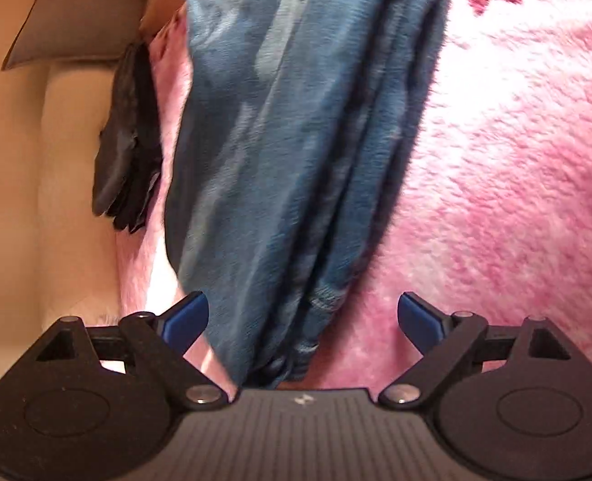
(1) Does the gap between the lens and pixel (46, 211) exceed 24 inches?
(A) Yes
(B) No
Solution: A
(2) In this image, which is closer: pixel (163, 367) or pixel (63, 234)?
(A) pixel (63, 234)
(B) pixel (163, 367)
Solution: B
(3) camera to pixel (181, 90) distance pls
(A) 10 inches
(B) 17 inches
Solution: B
